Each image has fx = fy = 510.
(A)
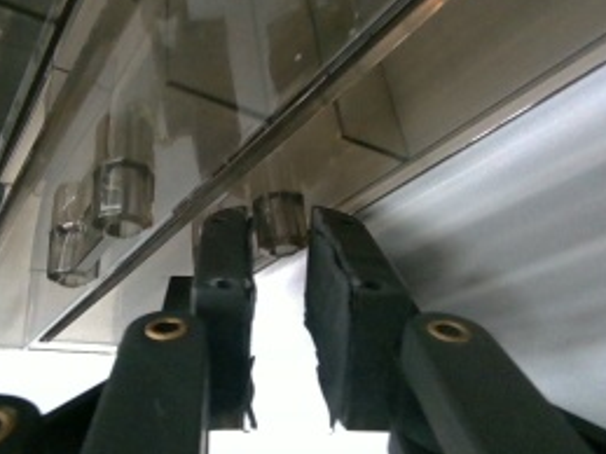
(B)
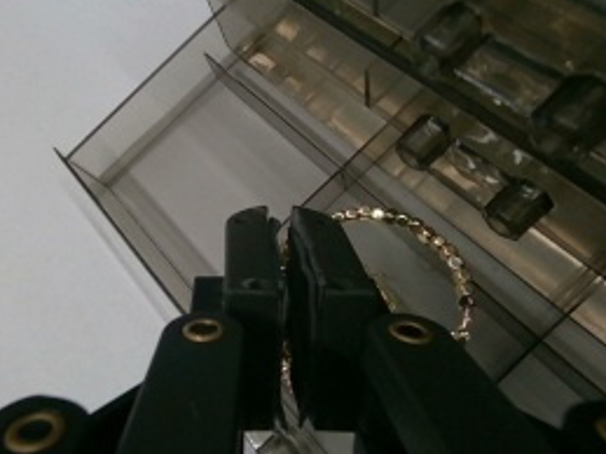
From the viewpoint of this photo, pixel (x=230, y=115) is 197 mm away.
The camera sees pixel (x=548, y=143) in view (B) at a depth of 87 mm.
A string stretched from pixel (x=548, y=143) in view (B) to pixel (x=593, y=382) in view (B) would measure 91 mm.
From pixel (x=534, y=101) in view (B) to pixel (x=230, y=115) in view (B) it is 129 mm.
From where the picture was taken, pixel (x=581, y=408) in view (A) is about 76 mm away.
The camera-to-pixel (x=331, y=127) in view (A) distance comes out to 73 mm.
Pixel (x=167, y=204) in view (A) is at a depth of 82 mm.
